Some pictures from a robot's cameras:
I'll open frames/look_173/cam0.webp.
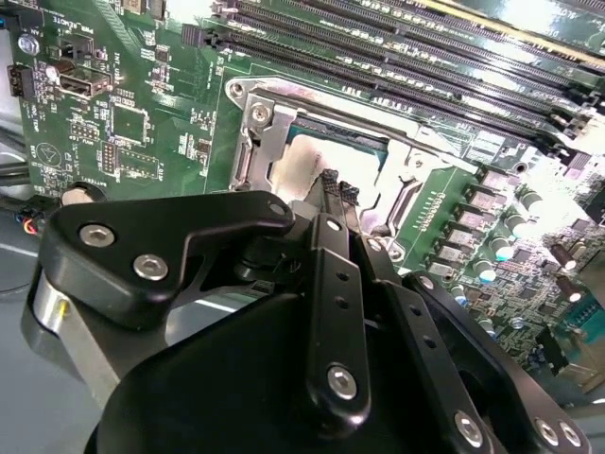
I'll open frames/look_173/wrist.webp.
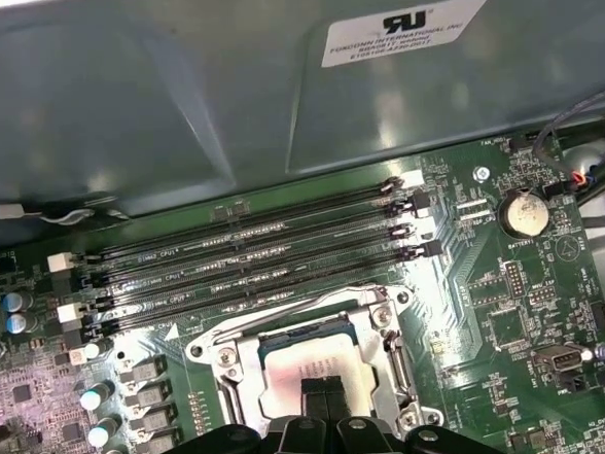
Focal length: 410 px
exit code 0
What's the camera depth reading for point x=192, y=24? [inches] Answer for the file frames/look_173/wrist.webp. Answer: about 2.4 in
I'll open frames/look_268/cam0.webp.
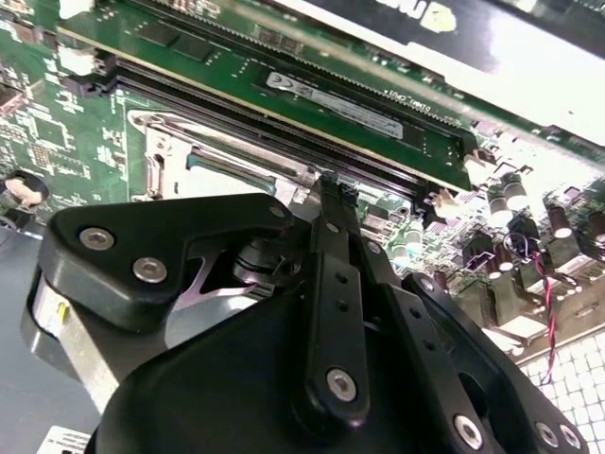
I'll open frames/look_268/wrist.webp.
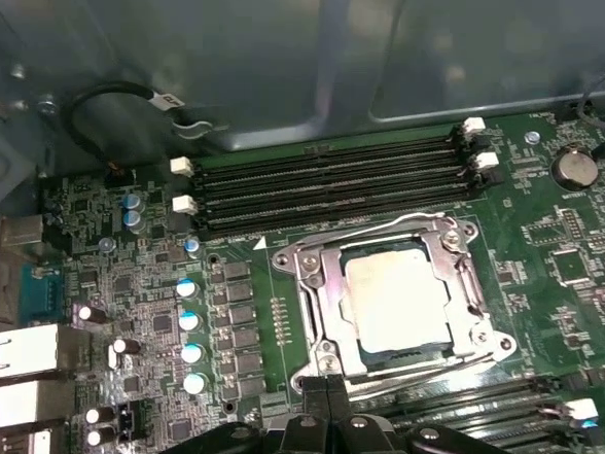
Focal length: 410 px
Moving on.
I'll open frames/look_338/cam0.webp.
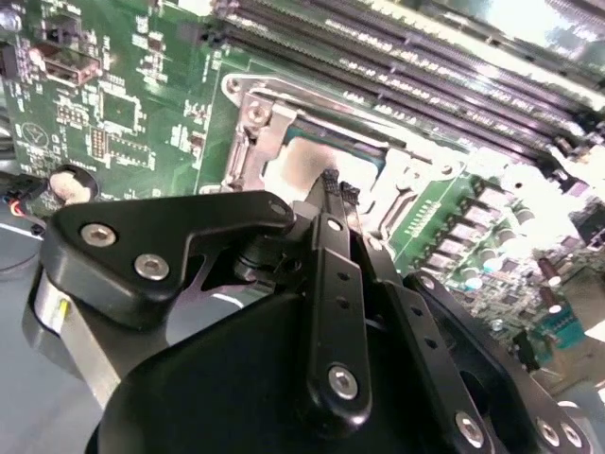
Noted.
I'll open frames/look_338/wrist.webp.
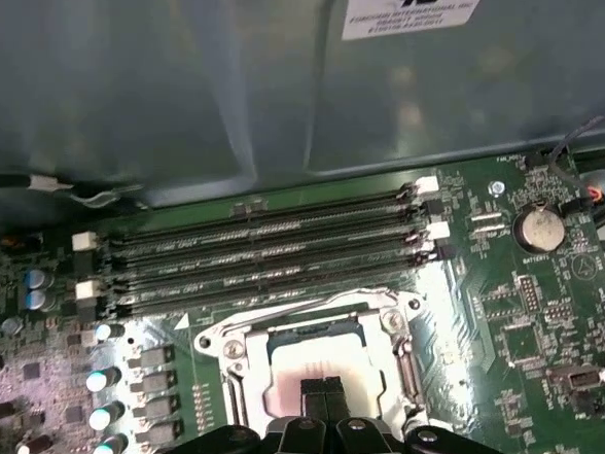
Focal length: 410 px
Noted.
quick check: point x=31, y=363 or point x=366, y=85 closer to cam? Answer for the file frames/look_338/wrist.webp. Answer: point x=366, y=85
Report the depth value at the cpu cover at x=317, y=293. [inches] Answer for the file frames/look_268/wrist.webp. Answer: about 7.3 in
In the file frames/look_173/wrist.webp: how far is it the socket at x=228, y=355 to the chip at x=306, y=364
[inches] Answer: about 1.3 in
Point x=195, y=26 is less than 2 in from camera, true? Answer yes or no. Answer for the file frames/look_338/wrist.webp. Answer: no
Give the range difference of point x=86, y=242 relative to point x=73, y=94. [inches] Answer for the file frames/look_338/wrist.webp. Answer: about 2.6 in
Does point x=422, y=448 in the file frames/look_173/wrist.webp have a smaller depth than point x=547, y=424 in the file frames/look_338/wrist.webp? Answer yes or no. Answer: yes
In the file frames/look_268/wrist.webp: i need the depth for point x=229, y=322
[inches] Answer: about 7.2 in
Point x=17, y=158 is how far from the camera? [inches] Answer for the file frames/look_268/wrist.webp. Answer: about 5.8 in
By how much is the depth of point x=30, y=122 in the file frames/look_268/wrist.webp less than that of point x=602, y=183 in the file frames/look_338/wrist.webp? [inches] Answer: 2.4 in
